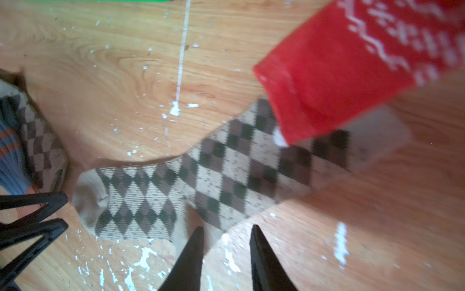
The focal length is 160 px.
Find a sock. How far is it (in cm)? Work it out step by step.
Location: (236, 175)
Edges: (90, 232), (388, 109)
Apparent size = √((388 - 90)² + (232 - 109)²) = 322 px
Actual size ≈ 31.4 cm
Depth = focal length × actual size / apparent size = 160 × 31.4 / 322 = 15.6 cm
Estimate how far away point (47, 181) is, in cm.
22.9
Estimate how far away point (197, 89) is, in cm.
15.7
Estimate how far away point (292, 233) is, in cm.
13.1
